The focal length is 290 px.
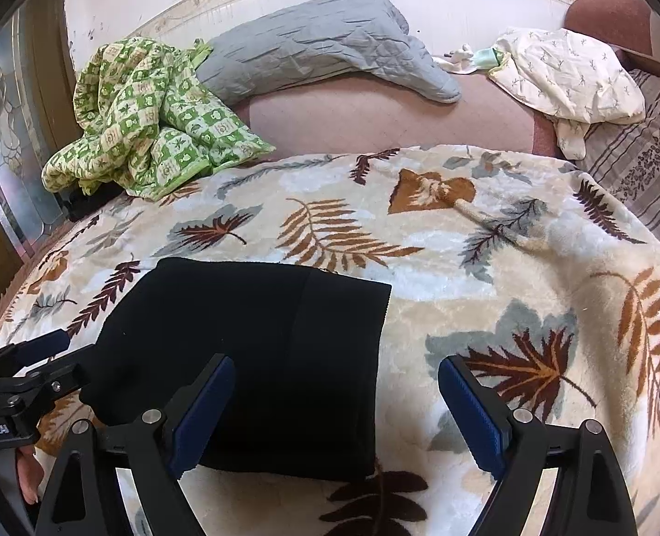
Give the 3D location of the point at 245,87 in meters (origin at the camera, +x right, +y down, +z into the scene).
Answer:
(-0.183, -0.394, 0.509)

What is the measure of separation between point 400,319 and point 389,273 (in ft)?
0.172

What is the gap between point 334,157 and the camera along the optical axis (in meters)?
0.511

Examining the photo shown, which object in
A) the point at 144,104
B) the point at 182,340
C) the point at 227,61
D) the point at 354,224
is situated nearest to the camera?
the point at 182,340

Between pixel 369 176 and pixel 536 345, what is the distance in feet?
1.108

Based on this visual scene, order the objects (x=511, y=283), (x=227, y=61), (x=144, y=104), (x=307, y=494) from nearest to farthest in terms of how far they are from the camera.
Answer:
(x=307, y=494) < (x=511, y=283) < (x=144, y=104) < (x=227, y=61)

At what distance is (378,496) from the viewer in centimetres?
12.0

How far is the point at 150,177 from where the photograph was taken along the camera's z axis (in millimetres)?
531

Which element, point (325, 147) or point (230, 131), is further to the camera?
point (325, 147)

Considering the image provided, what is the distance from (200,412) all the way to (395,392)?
13.5 cm

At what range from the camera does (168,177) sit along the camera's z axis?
0.476 meters

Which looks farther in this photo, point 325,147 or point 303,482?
point 325,147

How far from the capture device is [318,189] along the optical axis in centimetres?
41.2

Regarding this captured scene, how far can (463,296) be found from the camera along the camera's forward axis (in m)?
0.229

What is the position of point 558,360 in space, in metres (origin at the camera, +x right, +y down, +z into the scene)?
(0.178, 0.070, 0.160)

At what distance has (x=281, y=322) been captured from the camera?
169 millimetres

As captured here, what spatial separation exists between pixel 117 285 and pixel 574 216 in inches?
21.52

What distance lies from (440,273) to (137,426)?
25.7 centimetres

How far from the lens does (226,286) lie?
19.2cm

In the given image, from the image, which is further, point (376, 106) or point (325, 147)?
point (325, 147)

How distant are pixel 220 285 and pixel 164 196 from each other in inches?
16.68

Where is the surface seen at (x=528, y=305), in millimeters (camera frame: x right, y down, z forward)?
(175, 32, 206)

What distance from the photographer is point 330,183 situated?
0.421 metres
